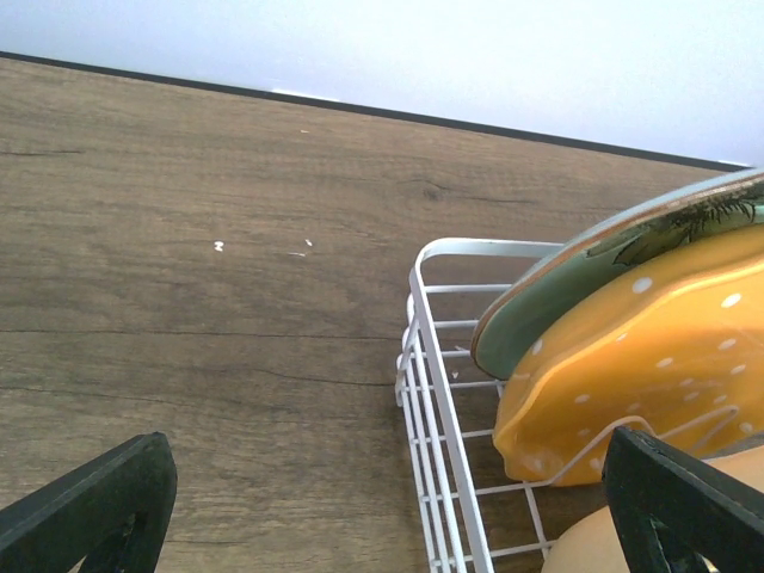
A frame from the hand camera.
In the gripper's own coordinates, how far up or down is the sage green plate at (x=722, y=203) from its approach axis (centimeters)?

3.2 up

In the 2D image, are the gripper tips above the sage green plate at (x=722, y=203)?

no

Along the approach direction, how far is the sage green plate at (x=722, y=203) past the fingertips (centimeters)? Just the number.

8.6

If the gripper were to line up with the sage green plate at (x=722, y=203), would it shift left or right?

right

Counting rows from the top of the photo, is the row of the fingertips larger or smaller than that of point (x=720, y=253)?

larger

